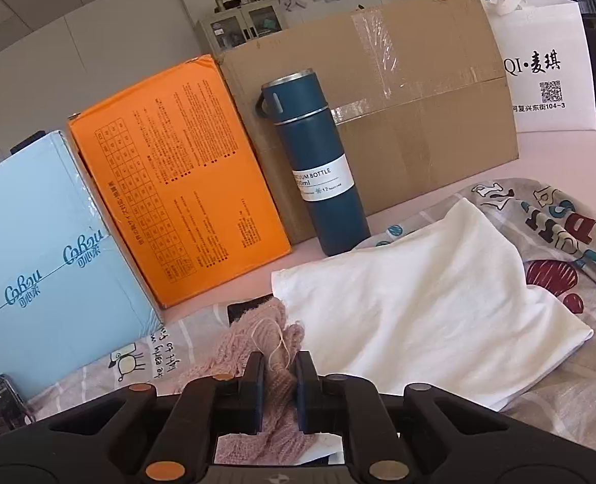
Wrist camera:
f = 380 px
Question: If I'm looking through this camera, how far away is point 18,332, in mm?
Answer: Around 341 millimetres.

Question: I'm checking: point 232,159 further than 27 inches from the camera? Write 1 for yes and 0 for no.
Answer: 0

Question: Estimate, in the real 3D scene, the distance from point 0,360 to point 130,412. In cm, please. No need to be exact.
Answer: Around 41 centimetres.

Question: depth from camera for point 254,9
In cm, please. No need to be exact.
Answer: Around 323 centimetres.

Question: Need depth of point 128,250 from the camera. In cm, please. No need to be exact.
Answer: Around 45 centimetres.

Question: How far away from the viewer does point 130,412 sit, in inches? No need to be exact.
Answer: Around 3 inches.

